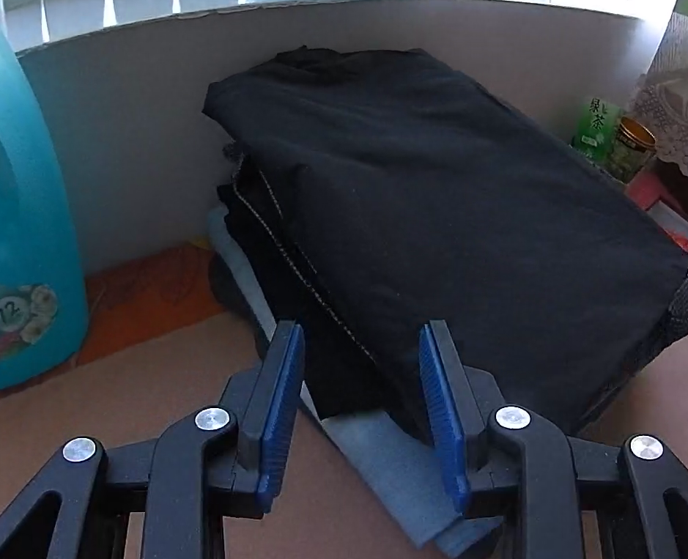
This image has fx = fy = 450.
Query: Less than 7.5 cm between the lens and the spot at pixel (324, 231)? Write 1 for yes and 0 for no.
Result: 0
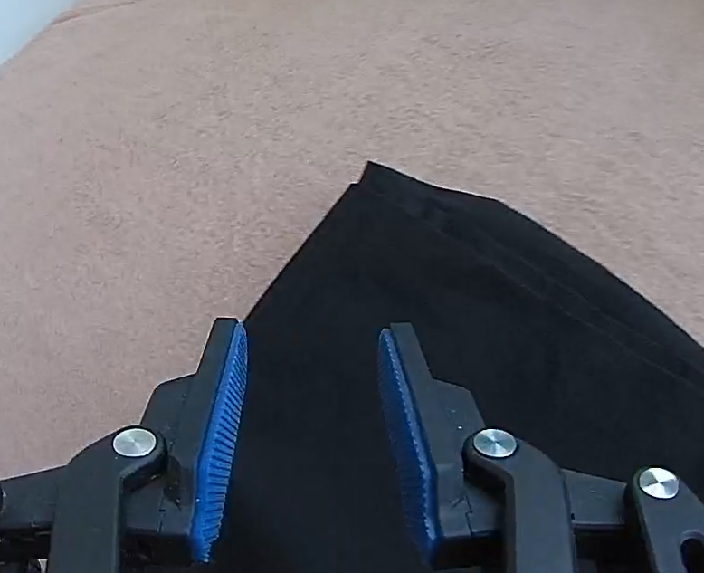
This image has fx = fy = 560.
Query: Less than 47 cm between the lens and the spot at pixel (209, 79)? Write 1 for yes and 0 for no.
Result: 1
